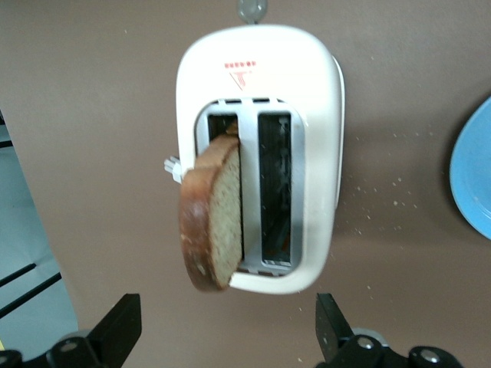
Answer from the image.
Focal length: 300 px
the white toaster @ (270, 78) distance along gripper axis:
0.056 m
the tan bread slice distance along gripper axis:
0.023 m
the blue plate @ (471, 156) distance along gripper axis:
0.158 m
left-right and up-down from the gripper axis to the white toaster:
right 0.026 m / up 0.134 m
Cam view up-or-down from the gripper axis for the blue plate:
up
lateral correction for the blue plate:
right 0.248 m
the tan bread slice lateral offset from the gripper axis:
left 0.013 m
